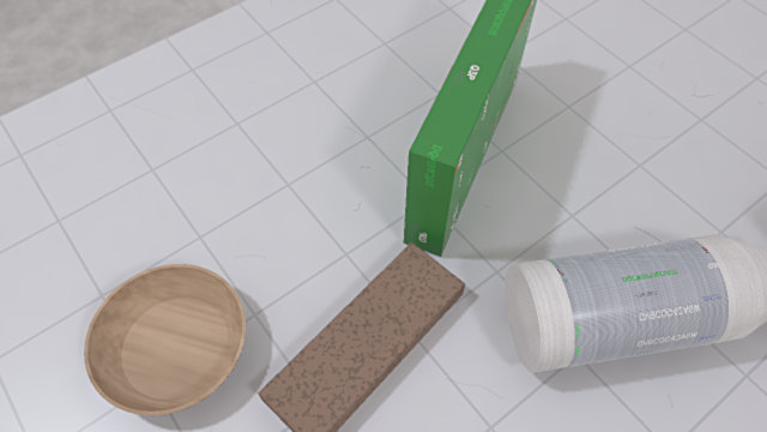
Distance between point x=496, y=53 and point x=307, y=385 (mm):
178 millimeters
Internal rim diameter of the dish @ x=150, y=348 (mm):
70 millimeters
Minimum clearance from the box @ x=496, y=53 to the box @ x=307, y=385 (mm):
4 millimeters
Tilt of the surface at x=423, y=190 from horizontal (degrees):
90 deg
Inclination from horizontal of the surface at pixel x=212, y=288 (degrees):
58 deg
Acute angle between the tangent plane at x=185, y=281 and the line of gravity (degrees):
33 deg
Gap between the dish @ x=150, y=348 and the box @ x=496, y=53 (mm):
89 millimeters
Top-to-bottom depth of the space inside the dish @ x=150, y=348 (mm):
16 millimeters
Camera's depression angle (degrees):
58 deg
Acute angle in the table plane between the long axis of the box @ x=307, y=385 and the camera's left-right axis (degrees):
48 deg
